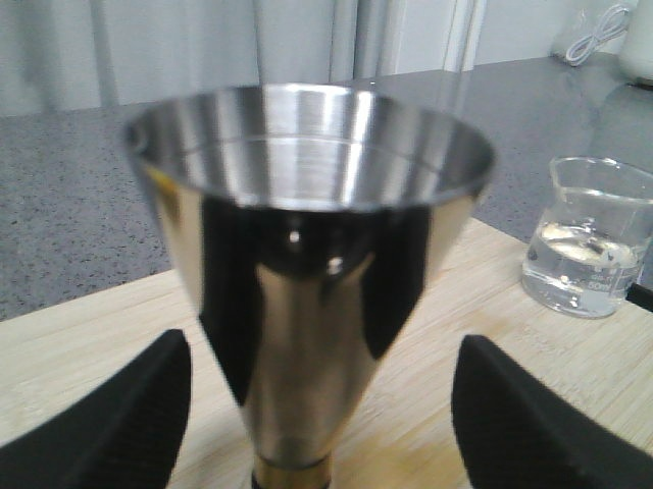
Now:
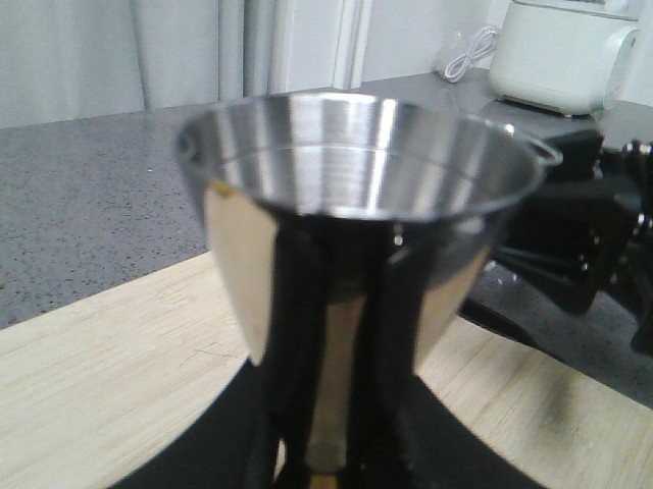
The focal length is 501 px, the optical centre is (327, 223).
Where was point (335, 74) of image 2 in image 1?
[446, 57]
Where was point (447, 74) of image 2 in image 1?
[568, 57]
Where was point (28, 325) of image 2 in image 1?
[169, 276]
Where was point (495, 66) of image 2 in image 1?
[627, 47]
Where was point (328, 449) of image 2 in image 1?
moved
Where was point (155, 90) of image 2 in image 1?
[270, 72]
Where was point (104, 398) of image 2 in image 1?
hidden
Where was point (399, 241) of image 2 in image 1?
moved
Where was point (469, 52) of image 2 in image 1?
[596, 32]
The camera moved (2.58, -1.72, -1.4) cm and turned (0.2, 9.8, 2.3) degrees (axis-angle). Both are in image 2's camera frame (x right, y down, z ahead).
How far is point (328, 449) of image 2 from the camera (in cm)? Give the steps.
Same point in image 1: it moved, so can't triangulate
Depth by eye ≈ 7.7 cm
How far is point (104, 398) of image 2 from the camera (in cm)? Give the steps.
Same point in image 1: hidden, so can't triangulate
Depth by eye ≈ 20.1 cm
